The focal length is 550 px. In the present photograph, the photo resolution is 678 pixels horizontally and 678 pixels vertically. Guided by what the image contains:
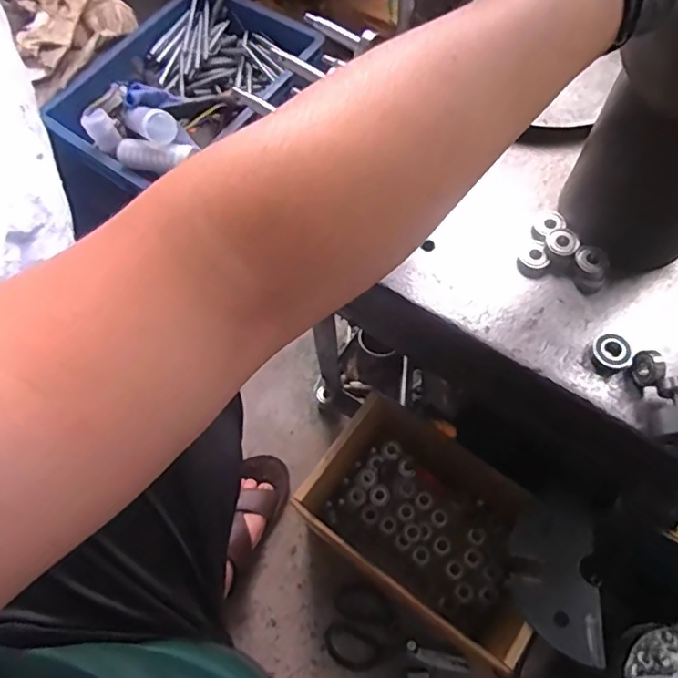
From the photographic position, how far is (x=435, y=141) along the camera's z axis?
23.9 centimetres

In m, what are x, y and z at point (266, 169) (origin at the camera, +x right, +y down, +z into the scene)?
(-0.027, -0.064, 0.208)

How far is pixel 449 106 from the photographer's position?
0.789 feet

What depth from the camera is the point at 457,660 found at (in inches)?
31.38

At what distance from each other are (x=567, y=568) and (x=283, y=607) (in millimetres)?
424

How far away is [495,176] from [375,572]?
492 millimetres

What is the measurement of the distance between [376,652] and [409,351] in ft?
1.478

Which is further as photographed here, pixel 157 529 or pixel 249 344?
pixel 157 529

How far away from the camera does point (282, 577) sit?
33.71 inches

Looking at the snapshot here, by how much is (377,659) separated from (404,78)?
2.638 feet

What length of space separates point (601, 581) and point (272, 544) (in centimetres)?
49.7

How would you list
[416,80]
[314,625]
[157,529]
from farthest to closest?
[314,625] → [157,529] → [416,80]

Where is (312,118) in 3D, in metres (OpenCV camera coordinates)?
(-0.011, -0.087, 0.218)

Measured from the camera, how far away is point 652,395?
483 millimetres

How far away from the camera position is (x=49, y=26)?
925 millimetres

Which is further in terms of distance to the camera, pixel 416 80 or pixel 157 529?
pixel 157 529

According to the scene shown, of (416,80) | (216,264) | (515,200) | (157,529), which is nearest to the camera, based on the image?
(216,264)

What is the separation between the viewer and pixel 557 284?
0.532 metres

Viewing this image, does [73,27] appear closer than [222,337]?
No

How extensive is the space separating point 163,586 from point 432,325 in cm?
56.7

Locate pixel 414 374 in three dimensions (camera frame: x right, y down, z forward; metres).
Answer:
(0.124, 0.059, 0.912)

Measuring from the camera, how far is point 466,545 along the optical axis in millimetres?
831

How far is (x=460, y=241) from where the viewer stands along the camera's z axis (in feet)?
1.843
